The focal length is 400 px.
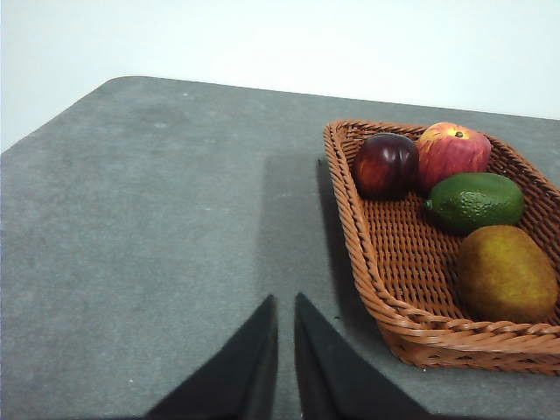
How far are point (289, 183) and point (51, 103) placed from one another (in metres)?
0.532

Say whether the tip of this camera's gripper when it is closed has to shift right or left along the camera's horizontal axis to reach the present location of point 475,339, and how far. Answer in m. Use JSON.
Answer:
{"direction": "right", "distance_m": 0.093}

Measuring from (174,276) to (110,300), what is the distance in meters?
0.045

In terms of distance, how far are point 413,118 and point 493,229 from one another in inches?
16.52

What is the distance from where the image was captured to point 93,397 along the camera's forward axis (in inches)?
8.28

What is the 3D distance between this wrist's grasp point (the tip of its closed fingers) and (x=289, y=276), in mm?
182

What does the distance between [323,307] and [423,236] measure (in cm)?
12.8

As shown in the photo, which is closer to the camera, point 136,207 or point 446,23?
point 136,207

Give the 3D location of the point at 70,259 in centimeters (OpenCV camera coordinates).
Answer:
(-16.0, 3.6, 29.6)

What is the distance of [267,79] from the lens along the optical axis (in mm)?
696

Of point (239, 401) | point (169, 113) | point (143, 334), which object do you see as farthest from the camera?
point (169, 113)

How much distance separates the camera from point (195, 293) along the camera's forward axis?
280 millimetres

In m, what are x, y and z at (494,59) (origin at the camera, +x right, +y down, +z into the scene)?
(0.354, -0.259, 0.681)

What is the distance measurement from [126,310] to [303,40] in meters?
0.547

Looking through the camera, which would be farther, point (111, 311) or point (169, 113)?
point (169, 113)

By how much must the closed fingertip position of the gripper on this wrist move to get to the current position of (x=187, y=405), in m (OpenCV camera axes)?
(-0.018, 0.004, -0.053)

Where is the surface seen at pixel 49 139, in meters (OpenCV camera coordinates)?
(-0.272, -0.082, 0.458)

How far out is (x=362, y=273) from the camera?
22.7cm

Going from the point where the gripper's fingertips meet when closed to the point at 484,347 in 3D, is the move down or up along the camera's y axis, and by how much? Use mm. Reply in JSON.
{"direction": "down", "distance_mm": 39}

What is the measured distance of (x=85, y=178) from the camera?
39.6 centimetres

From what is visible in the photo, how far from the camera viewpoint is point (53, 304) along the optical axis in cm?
25.9

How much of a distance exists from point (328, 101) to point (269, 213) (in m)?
0.383

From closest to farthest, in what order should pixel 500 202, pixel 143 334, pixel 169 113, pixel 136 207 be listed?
1. pixel 143 334
2. pixel 500 202
3. pixel 136 207
4. pixel 169 113

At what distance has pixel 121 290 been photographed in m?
0.275

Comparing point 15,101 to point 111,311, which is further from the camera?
point 15,101

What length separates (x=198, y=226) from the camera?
1.137ft

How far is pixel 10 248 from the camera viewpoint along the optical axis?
0.300 m
